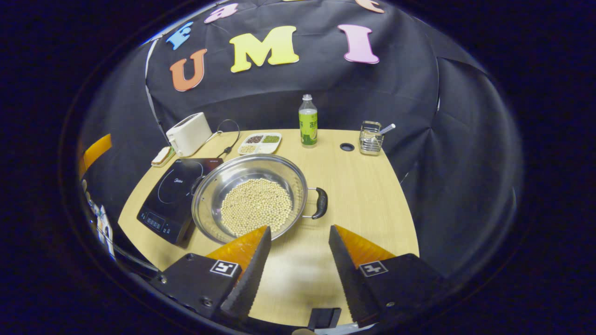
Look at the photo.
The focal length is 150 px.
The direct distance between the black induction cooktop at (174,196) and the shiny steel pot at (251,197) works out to 24.5 centimeters.
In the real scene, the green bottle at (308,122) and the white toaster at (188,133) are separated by 52.3 centimeters, point to point.
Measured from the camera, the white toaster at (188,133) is 50.8 centimeters away.
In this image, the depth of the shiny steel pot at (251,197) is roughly 36.8 centimeters.
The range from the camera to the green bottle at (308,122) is 46.4 centimeters.
